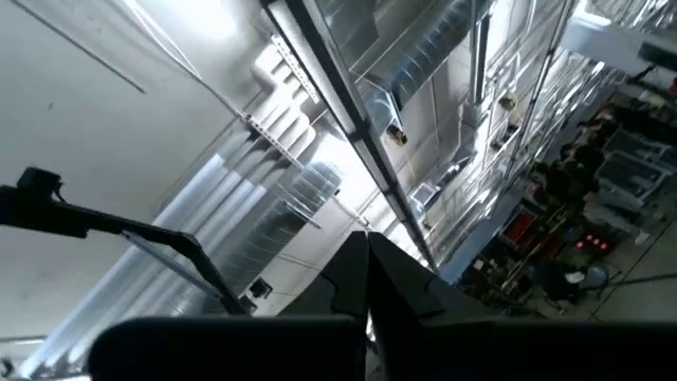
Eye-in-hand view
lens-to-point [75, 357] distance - 222 centimetres.
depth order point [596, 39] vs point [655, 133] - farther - Point [655, 133].
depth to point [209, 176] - 221 centimetres.
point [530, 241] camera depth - 541 centimetres.
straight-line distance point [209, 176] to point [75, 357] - 147 centimetres.
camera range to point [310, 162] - 281 centimetres.
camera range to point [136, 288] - 230 centimetres.
